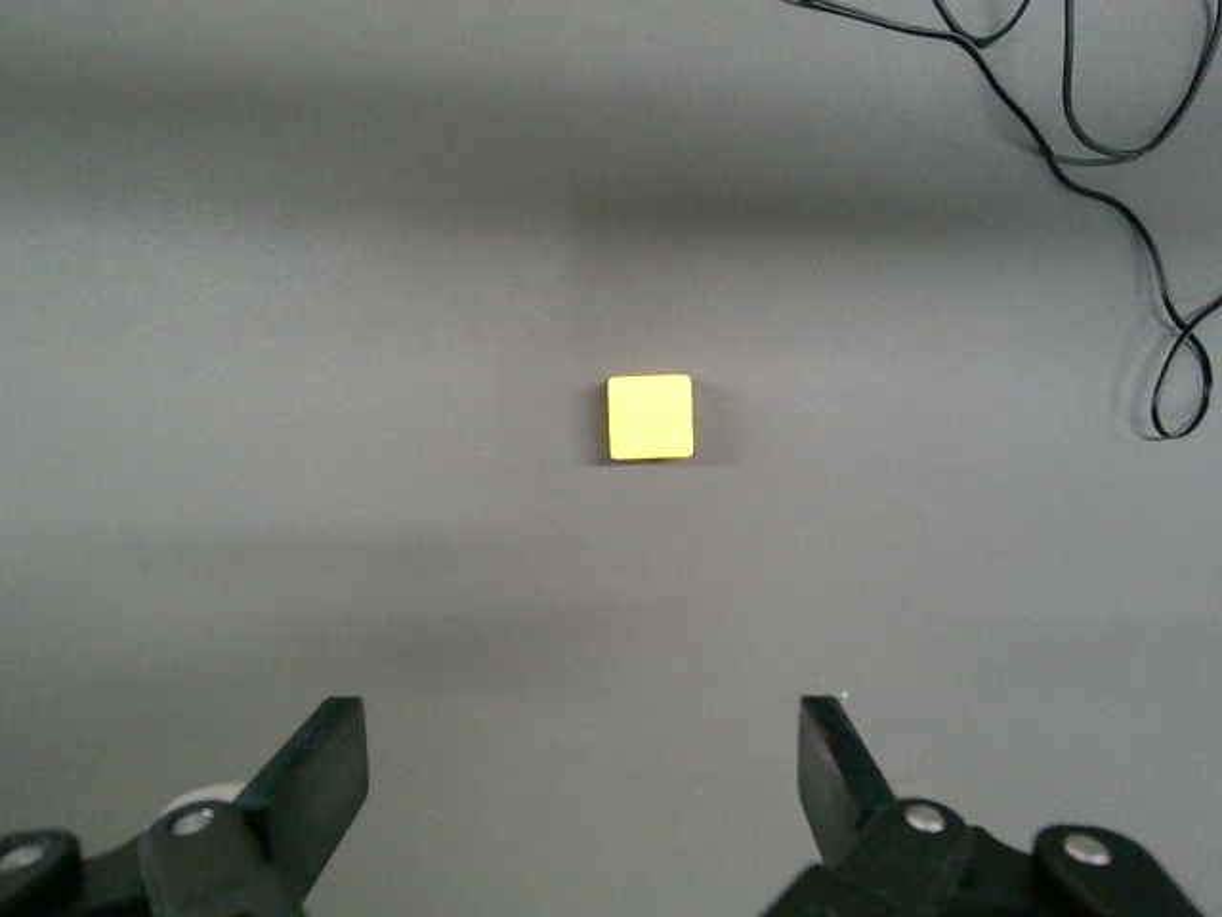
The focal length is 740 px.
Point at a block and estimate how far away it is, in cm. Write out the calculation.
Location: (652, 419)
Opposite edges: (649, 375), (652, 459)
Size in pixels = √((652 − 649)² + (459 − 375)²) = 84 px
True size ≈ 5.1 cm
Distance from the camera = focal length × true size ÷ size in pixels = 740 × 5.1 ÷ 84 = 44.9 cm
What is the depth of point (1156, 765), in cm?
52.5
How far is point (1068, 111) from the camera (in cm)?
44.3
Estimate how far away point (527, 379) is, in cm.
49.8
